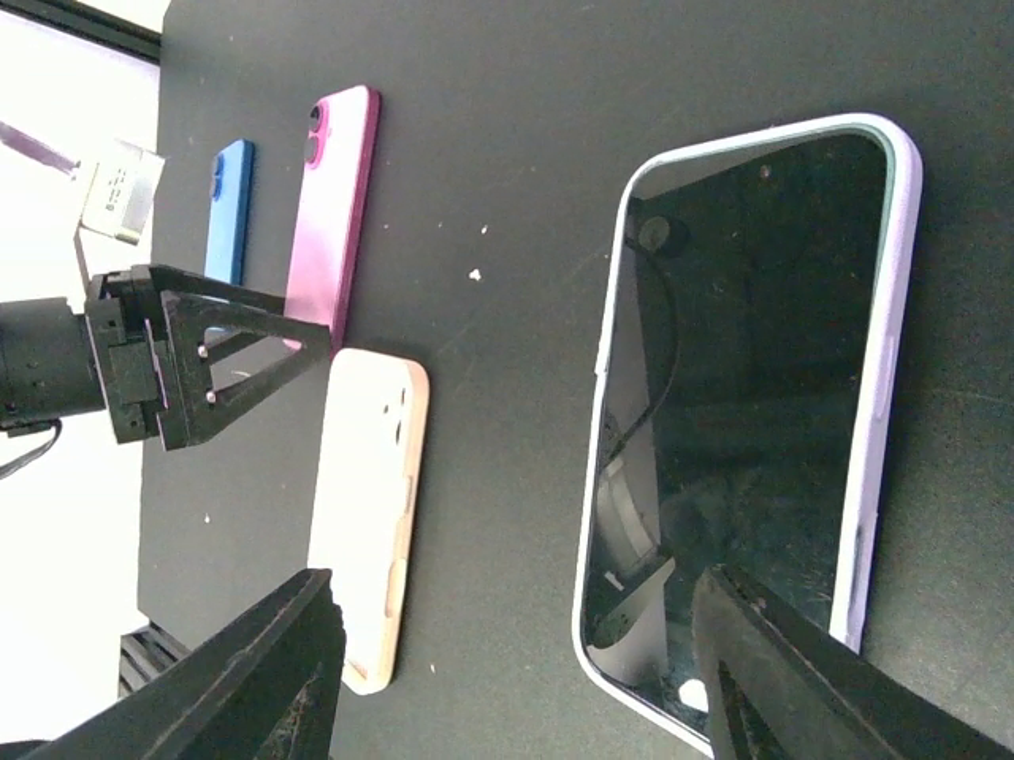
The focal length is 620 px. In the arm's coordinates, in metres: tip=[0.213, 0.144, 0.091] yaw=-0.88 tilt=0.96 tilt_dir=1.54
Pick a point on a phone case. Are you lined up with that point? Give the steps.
Phone case: at (377, 395)
Going straight down, the gripper lands at: (750, 548)
Error right in the image ≈ -0.182 m
Error up in the image ≈ 0.050 m
Image right, in the arm's axes = (cos(yaw), sin(yaw)) = (cos(-0.88), sin(-0.88)) = (0.637, -0.771)
Image up, in the arm's axes = (-sin(yaw), cos(yaw)) = (0.771, 0.637)
Move = error right × image right + error up × image up = -0.182 × (0.637, -0.771) + 0.050 × (0.771, 0.637) = (-0.077, 0.172) m
Goal = tip + move = (0.213, 0.144) + (-0.077, 0.172) = (0.136, 0.316) m
Distance to move = √((-0.077)² + 0.172²) = 0.188 m
Lined up (within 0.02 m)? 0.188 ≥ 0.02, so no
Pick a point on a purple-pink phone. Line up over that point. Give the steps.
Purple-pink phone: at (343, 117)
Going straight down, the gripper lands at: (750, 548)
Error right in the image ≈ -0.214 m
Error up in the image ≈ 0.201 m
Image right, in the arm's axes = (cos(yaw), sin(yaw)) = (cos(-0.88), sin(-0.88)) = (0.637, -0.771)
Image up, in the arm's axes = (-sin(yaw), cos(yaw)) = (0.771, 0.637)
Move = error right × image right + error up × image up = -0.214 × (0.637, -0.771) + 0.201 × (0.771, 0.637) = (0.019, 0.293) m
Goal = tip + move = (0.213, 0.144) + (0.019, 0.293) = (0.232, 0.437) m
Distance to move = √(0.019² + 0.293²) = 0.294 m
Lined up to begin with (within 0.02 m)? 0.294 ≥ 0.02, so no
